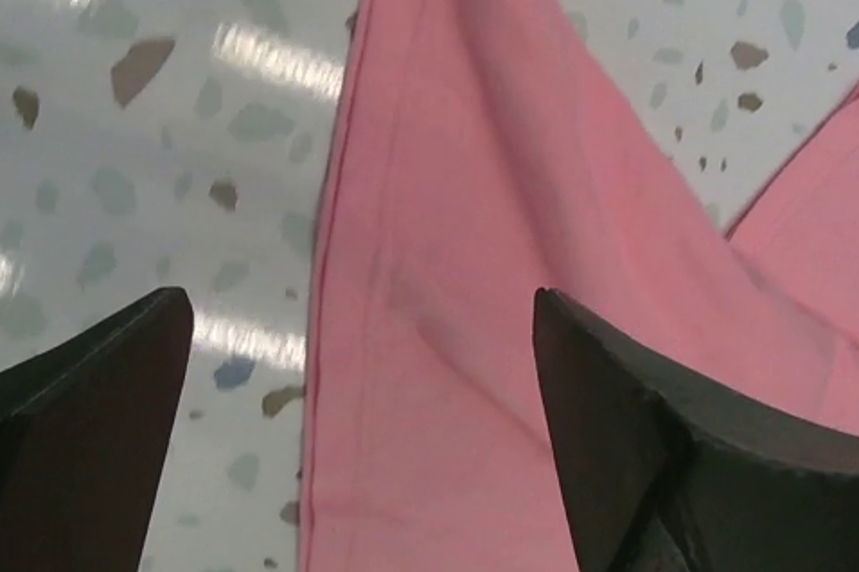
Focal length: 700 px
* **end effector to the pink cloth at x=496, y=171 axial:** 0.106 meters
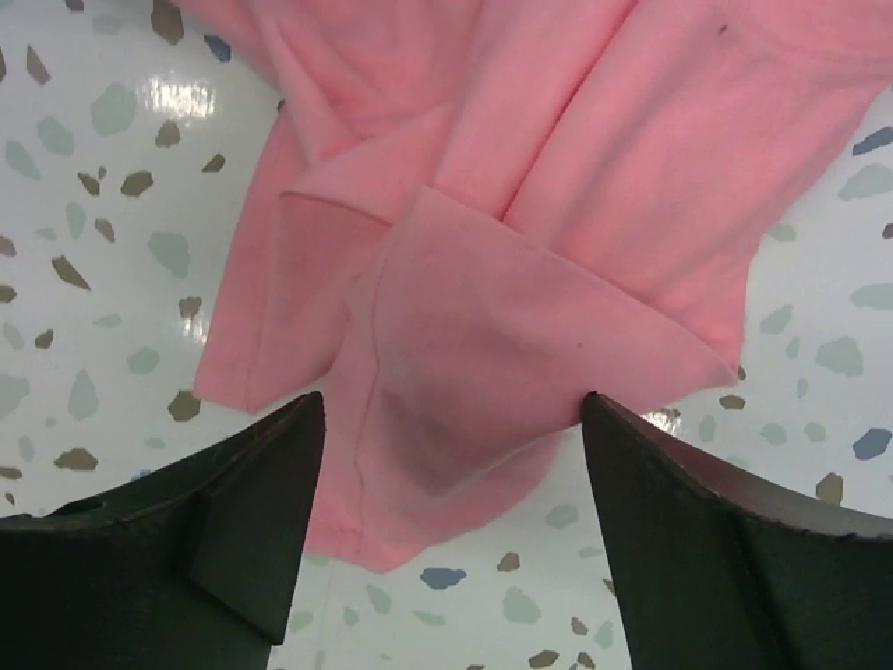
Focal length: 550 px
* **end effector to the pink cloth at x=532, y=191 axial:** 0.042 meters
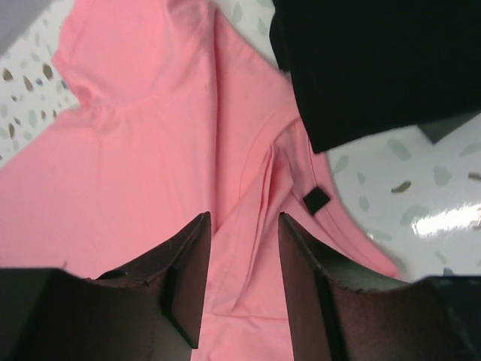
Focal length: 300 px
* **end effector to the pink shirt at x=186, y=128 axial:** 0.136 meters
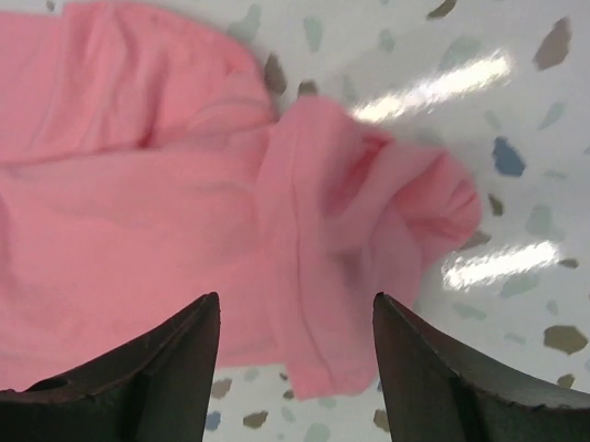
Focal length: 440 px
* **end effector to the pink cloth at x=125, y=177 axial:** 0.117 meters
